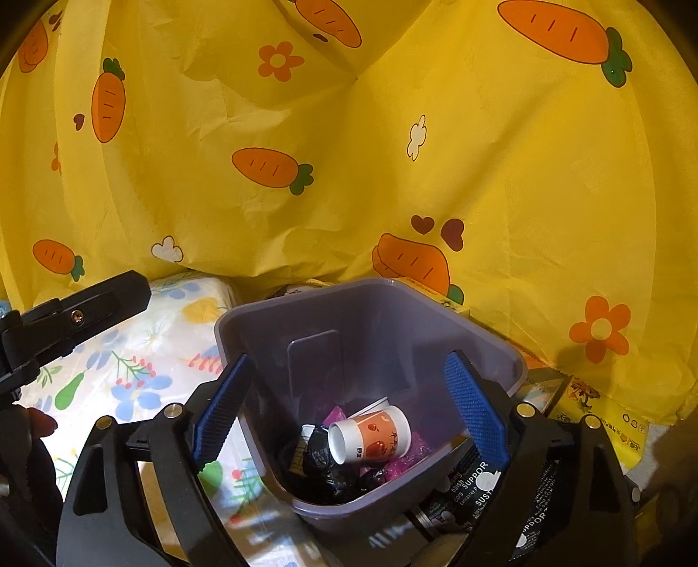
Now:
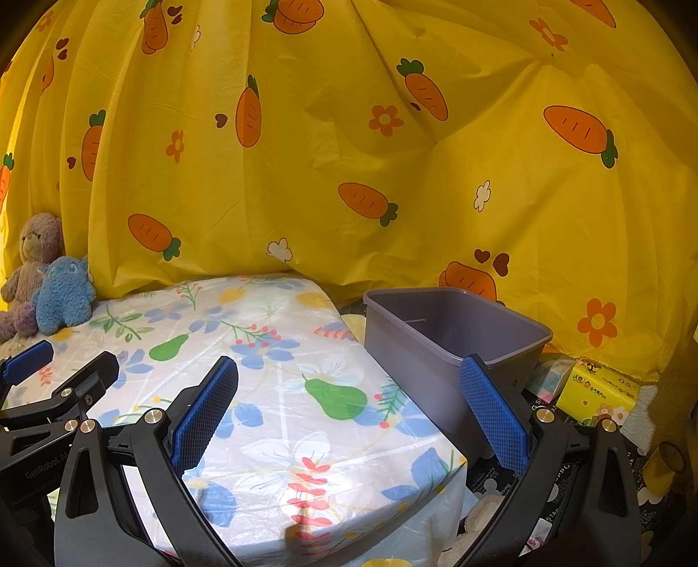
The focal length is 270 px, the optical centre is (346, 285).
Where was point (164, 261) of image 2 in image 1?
[74, 282]
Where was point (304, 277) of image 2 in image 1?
[205, 275]
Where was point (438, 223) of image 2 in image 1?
[366, 181]
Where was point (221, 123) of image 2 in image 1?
[79, 124]
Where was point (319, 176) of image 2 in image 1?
[207, 148]
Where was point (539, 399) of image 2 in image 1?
hidden
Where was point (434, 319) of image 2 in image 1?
[352, 325]
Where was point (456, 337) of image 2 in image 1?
[389, 345]
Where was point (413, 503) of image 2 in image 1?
out of view
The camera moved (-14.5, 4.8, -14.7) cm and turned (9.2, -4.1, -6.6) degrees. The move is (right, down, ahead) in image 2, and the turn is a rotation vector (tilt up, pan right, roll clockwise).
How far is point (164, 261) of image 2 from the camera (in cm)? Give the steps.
Match in image 1: (74, 282)
Lens distortion: too large to triangulate
Depth by eye ≈ 58.7 cm
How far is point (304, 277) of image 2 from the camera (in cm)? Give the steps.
Match in image 1: (205, 275)
Lens distortion: too large to triangulate
Depth by eye ≈ 66.6 cm
